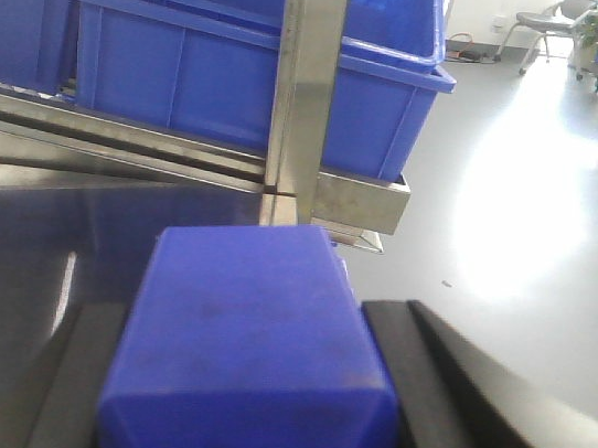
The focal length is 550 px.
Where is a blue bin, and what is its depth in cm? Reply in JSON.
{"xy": [248, 369], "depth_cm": 8.0}
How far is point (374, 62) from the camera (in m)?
0.662
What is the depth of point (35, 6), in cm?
70.8
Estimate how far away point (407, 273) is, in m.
1.829
